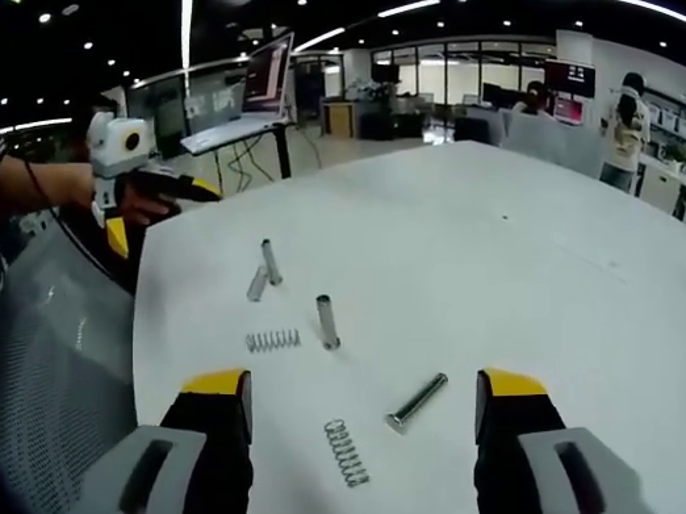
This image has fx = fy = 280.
1. What's the depth to the spot at column 330, row 159? Report lengths in metres.
Maybe 3.92 metres.
2. Straight-line distance, the lit office seen at column 448, row 74 to the spot at column 365, row 151? Report lengths in metres.
approx 2.89 metres
3. From where this photo was taken, how far away is the lit office seen at column 448, row 74? Report lengths in metres.
The lit office seen at column 448, row 74 sits about 4.64 metres away.
4. Is the spot at column 322, row 263 further away from the camera than the spot at column 365, row 44?
no
5. What's the additional depth of the spot at column 330, row 47 compared with the spot at column 300, row 295? Report lengths in metres.
Estimated 4.72 metres.
6. What is the depth value of the spot at column 218, row 97? Report lengths in metres.
4.74 metres from the camera.
